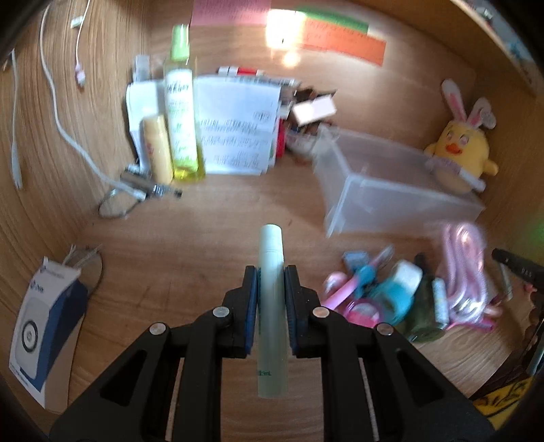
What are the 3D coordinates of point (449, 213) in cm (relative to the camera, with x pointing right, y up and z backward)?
(23.5, 0.9, -20.3)

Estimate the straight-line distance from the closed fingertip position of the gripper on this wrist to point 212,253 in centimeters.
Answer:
8.9

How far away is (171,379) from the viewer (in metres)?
0.05

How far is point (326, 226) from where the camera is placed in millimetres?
233

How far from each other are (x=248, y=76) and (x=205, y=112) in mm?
95

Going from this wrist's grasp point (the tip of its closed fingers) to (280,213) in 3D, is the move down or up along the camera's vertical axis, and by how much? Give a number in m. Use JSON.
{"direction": "up", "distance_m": 0.043}

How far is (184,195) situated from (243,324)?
232 millimetres

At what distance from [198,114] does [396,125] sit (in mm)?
427

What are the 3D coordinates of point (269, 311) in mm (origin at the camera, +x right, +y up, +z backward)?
(-1, -45, -95)

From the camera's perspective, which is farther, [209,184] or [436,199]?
[209,184]

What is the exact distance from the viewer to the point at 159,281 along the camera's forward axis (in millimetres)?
167

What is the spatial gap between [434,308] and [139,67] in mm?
466

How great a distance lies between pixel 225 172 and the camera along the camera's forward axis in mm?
313

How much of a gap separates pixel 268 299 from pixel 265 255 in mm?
26

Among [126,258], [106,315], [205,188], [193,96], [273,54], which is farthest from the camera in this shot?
[273,54]

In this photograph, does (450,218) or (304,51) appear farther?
(304,51)

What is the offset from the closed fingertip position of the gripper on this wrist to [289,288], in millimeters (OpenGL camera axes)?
(8, 3, 38)

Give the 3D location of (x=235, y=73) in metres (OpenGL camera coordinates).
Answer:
(-0.066, 0.265, -0.308)

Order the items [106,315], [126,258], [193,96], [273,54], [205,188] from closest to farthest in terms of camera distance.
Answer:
[106,315] → [126,258] → [193,96] → [205,188] → [273,54]

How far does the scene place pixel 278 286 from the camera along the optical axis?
10.4cm

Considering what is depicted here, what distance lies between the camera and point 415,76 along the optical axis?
30.3cm

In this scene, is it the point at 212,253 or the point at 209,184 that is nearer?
the point at 212,253

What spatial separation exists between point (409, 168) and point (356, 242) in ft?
0.75

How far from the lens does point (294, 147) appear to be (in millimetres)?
348

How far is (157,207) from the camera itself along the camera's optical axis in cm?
24.0

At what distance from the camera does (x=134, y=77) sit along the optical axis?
0.21 meters

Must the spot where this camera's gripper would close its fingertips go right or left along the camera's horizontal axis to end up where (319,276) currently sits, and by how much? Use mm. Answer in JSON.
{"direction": "right", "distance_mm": 45}
